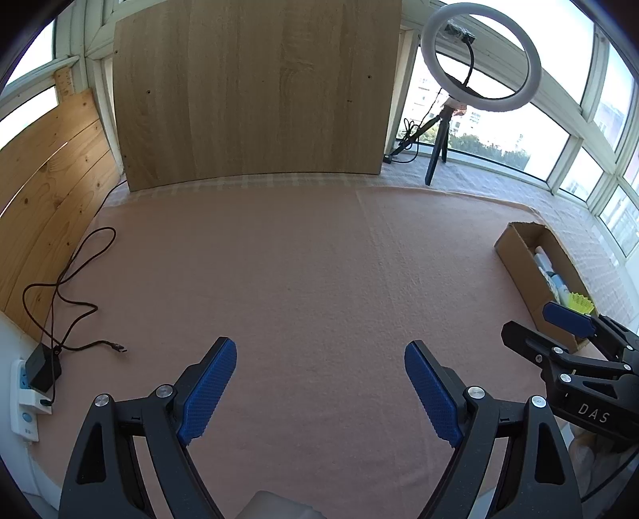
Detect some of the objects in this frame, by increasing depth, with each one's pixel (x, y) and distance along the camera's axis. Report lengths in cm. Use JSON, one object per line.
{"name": "black tripod", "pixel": [440, 145], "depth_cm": 45.4}
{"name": "black cable", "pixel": [409, 125], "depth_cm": 48.3}

